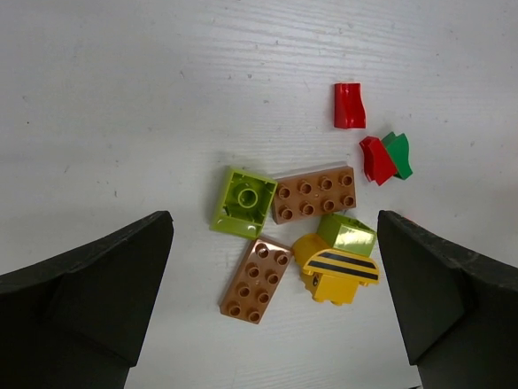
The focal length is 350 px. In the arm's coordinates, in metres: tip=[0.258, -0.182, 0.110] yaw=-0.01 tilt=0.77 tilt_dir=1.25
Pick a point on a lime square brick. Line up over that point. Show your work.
Lime square brick: at (246, 194)
Spot straight below the gripper: (242, 186)
Offset right in the image ≈ 0.003 m
Offset up in the image ≈ -0.006 m
Image right, in the arm's axes = (cos(yaw), sin(yaw)) = (cos(-0.01), sin(-0.01)) = (1.000, -0.010)
Image up, in the arm's axes = (-sin(yaw), cos(yaw)) = (0.010, 1.000)
Move = offset right × image right + offset up × image up = 0.003 × (1.000, -0.010) + (-0.006) × (0.010, 1.000) = (0.003, -0.006) m
Target = tip + move = (0.258, -0.182) + (0.003, -0.006) = (0.261, -0.188) m
Distance to move = √(0.003² + (-0.006)²) = 0.007 m
Already lined up (within 0.02 m)? 0.007 < 0.02, so yes
